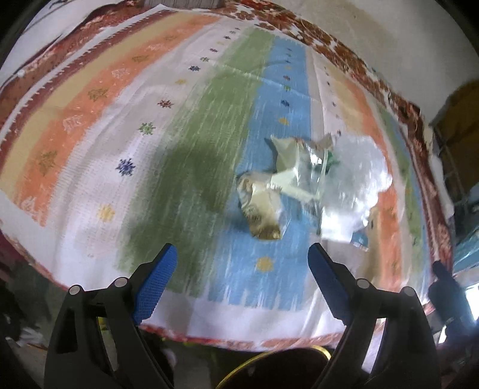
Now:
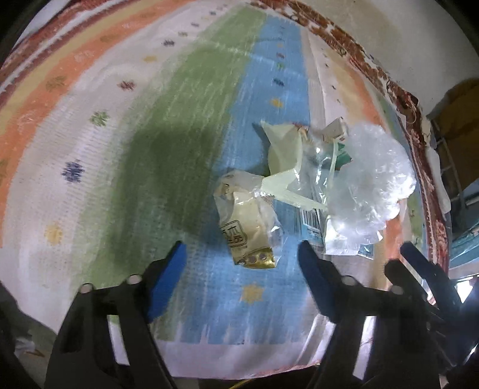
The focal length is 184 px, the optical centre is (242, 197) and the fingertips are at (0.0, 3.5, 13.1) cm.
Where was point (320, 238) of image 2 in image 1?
[317, 224]
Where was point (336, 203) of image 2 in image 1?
[328, 197]
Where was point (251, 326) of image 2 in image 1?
[263, 292]
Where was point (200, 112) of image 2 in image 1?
[225, 128]
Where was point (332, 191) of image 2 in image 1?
[323, 186]
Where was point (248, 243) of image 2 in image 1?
[262, 221]
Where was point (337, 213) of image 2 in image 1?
[330, 205]
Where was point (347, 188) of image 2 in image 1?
[335, 184]
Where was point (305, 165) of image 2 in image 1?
[303, 168]
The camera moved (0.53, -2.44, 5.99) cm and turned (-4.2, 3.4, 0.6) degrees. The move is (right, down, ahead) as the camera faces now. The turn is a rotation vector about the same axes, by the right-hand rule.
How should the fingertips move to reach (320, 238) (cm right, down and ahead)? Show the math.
Same point in image 1: (317, 224)
Lens distortion: small
Corrected for the turn = (317, 224) rotated by (4.2, -3.4, -0.6) degrees = (304, 209)
Disparity in y = 209 - 238 = -29 px
Pixels from centre = 209 - 197 = 12 px
Depth = (focal length · move down - pixels from centre · move ahead) / disparity = (184 · (-2.44) - 12 · 5.99) / (-29) = (-448.96 - 71.88) / (-29) = -520.84 / (-29) = 18.0 cm
Right of the camera ≈ 8.3 cm
Down from the camera ≈ 4.4 cm
From the fingertips = (right, down, depth) - fingertips = (8.3, 4.4, 18.0) - (0.0, 3.5, 13.1) = (8.3, 0.9, 4.9) cm
Between the fingers? no
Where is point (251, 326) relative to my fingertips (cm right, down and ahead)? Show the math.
Same point in image 1: (263, 292)
Lens distortion: too large to triangulate
Estimated depth ≈ 13.6 cm
Right of the camera ≈ 0.8 cm
Down from the camera ≈ 11.6 cm
From the fingertips = (right, down, depth) - fingertips = (0.8, 11.6, 13.6) - (0.0, 3.5, 13.1) = (0.8, 8.1, 0.5) cm
Between the fingers? no
